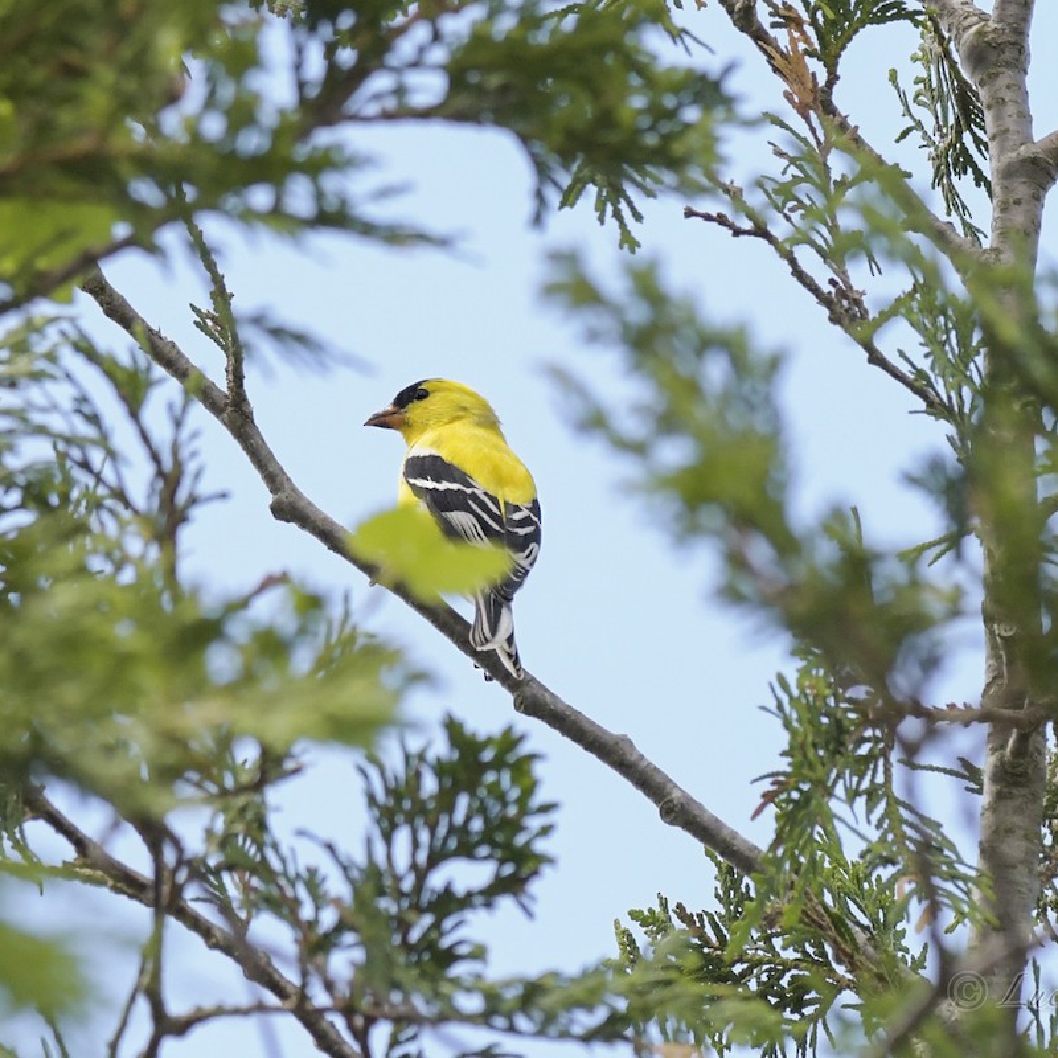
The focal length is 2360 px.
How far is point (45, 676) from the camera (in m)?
0.687
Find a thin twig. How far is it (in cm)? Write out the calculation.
Position in the image: (827, 304)
Opposite edges: (688, 206), (944, 413)
Apparent size = sqrt((944 - 688)^2 + (413 - 206)^2) = 329 px
Real size: about 14.3 cm
Distance = focal length * real size / apparent size = 2360 * 14.3 / 329 = 102.6 cm
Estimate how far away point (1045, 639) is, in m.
0.730
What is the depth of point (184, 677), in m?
0.684
